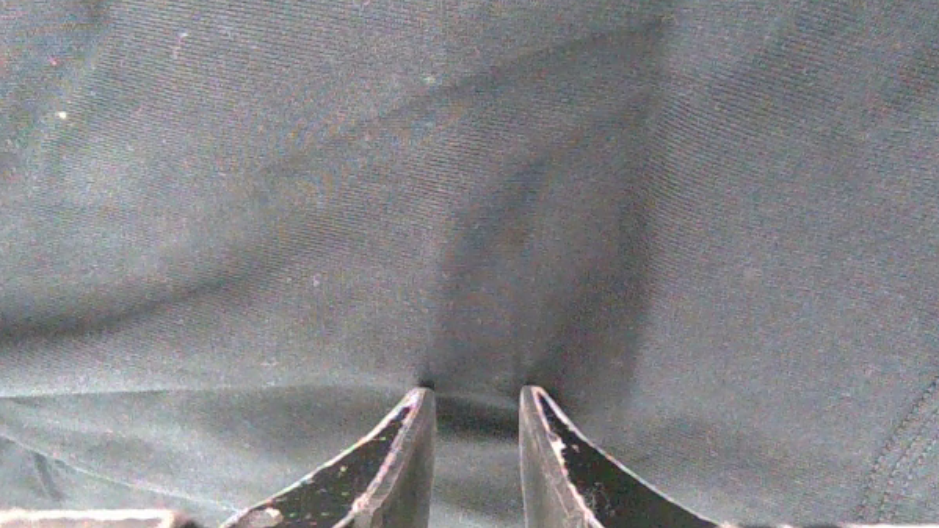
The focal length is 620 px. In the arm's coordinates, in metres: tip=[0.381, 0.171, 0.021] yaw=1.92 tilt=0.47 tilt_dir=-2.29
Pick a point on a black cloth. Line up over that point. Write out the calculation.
Black cloth: pixel (668, 182)
Spot straight below the gripper: (481, 390)
Gap right in the picture ≈ 0.037 m
Gap up in the picture ≈ 0.056 m
Picture right, in the arm's axes = (cos(yaw), sin(yaw)) = (cos(1.92), sin(1.92)) = (-0.342, 0.940)
Picture up, in the arm's axes = (-sin(yaw), cos(yaw)) = (-0.940, -0.342)
Move = gap right · picture right + gap up · picture up = 0.037 · (-0.342, 0.940) + 0.056 · (-0.940, -0.342) = (-0.065, 0.016) m
Goal = tip + move = (0.381, 0.171) + (-0.065, 0.016) = (0.316, 0.187) m
Distance to move = √((-0.065)² + 0.016²) = 0.067 m
Lined up before the move (within 0.02 m)? 0.067 ≥ 0.02, so no
